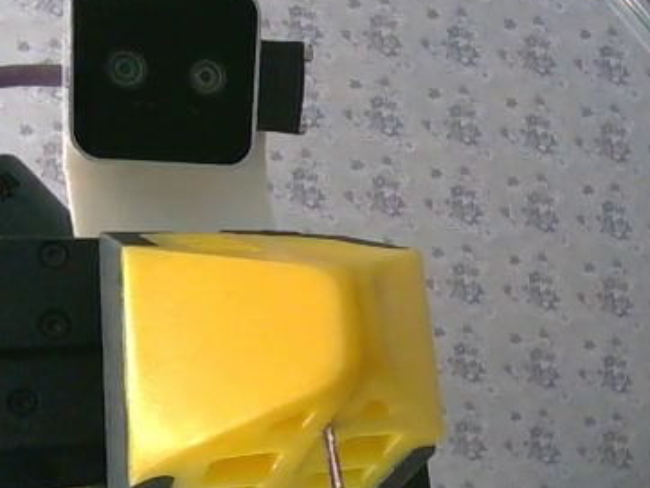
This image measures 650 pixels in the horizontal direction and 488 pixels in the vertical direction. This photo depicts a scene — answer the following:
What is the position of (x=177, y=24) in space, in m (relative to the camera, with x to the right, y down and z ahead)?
(-0.034, -0.051, 0.167)

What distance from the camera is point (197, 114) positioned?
17.2 cm

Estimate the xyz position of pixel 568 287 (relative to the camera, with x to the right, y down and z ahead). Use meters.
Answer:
(0.275, 0.049, 0.783)

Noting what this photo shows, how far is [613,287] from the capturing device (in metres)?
0.786

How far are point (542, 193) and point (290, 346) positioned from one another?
74.3 cm

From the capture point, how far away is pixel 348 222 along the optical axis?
0.770 metres

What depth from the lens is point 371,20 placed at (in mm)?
783

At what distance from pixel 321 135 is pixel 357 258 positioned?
2.245 feet

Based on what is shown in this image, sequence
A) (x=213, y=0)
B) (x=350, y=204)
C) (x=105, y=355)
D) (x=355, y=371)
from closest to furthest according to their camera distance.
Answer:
(x=355, y=371)
(x=105, y=355)
(x=213, y=0)
(x=350, y=204)

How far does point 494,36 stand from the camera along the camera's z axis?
2.593ft

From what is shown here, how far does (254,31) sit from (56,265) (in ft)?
0.236

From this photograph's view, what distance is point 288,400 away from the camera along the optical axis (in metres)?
0.087

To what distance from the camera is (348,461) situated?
110 mm

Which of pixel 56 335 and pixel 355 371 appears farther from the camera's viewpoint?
pixel 56 335

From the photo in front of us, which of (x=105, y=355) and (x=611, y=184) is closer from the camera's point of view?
(x=105, y=355)

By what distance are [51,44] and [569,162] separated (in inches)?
22.67

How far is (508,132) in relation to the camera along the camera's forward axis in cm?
78.6

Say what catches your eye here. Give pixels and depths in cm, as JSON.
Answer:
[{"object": "key", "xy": [335, 479], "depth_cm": 9.8}]
